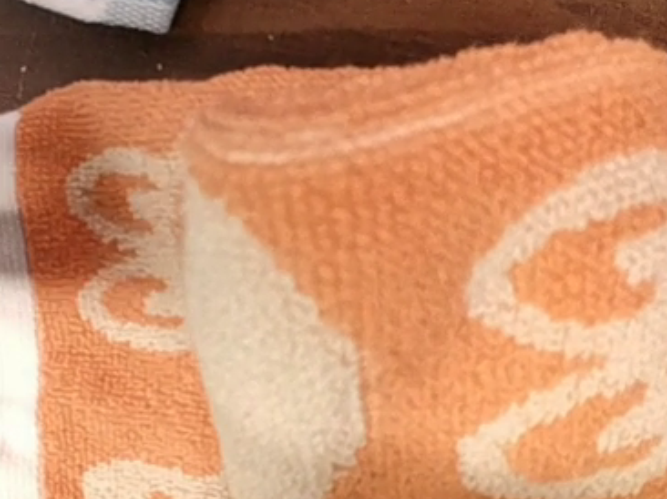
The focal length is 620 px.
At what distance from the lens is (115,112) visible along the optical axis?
9.8 centimetres

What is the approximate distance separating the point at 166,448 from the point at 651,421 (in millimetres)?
80

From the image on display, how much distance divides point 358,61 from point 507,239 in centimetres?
6.0

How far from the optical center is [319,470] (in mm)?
74

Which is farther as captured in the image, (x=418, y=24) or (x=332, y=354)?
(x=418, y=24)

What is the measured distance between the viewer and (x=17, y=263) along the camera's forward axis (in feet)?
0.34

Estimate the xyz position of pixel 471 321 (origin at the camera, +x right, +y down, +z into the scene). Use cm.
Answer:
(1.5, 0.8, 6.8)

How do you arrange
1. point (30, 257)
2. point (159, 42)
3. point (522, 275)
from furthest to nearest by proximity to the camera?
point (159, 42)
point (30, 257)
point (522, 275)

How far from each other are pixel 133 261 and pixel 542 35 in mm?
82

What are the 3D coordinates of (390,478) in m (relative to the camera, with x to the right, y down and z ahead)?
(0.007, 0.028, 0.073)

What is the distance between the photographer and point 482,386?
69 mm

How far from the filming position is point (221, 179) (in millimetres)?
66

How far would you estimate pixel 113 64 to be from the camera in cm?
13.3

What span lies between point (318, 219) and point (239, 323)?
0.02 metres

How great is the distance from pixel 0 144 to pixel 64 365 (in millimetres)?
43

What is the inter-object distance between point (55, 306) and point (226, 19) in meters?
0.07

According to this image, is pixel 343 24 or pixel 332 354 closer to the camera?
pixel 332 354

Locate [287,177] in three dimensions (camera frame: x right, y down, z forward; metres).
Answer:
(-0.005, -0.007, 0.063)

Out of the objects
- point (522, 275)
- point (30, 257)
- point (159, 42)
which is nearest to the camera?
point (522, 275)

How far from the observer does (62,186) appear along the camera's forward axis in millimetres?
101

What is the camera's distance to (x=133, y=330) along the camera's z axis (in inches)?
4.14

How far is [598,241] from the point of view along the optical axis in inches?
2.52

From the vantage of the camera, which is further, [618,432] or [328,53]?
[328,53]
